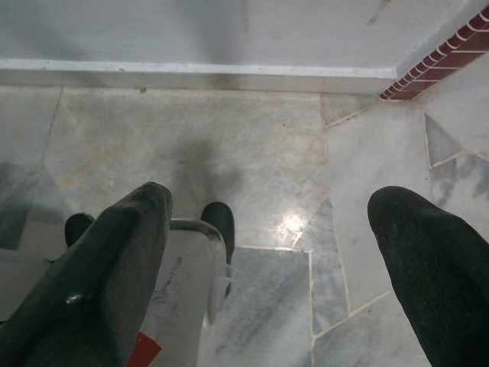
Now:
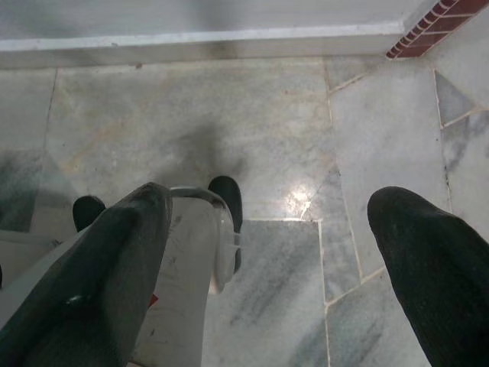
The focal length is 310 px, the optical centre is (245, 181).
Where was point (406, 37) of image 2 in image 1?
[399, 82]
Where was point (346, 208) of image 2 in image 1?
[337, 240]
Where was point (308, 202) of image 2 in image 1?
[300, 233]
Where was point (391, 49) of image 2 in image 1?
[384, 91]
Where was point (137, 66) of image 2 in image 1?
[142, 91]
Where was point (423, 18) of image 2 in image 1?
[415, 67]
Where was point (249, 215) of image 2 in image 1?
[241, 243]
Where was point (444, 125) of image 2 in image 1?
[432, 165]
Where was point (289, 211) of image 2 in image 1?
[281, 240]
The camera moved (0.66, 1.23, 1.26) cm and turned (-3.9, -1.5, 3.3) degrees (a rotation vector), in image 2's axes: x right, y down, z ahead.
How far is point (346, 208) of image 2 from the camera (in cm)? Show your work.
In image 1: (337, 240)
Lens distortion: small
Without the rotation = (337, 240) rotated by (3.9, 1.5, -3.3) degrees = (348, 213)
Parallax in y = 213 − 208 = 5 px, too small to triangulate
Estimated depth ≈ 61.6 cm
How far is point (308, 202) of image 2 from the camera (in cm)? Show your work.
In image 1: (300, 233)
Lens distortion: small
Without the rotation = (300, 233) rotated by (3.9, 1.5, -3.3) degrees = (310, 208)
Parallax in y = 208 − 202 = 6 px, too small to triangulate
Estimated depth ≈ 62.0 cm
